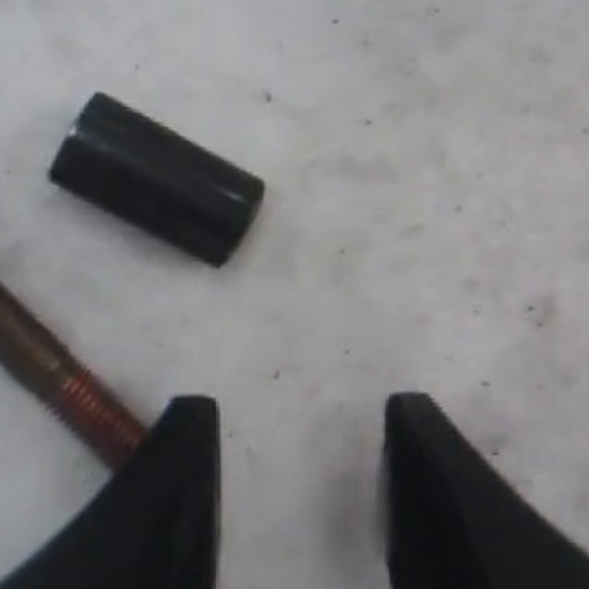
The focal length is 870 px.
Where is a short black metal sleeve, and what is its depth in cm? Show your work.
Pixel: (157, 177)
Opposite edges: (71, 133), (247, 230)
Size in the image = sqrt((247 - 71)**2 + (230 - 133)**2) = 201 px
Physical size ~ 3.3 cm
Distance from the camera = focal length * physical size / size in the image = 870 * 3.3 / 201 = 14.3 cm
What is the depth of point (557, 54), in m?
0.171
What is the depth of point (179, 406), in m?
0.111
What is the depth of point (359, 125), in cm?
16.5
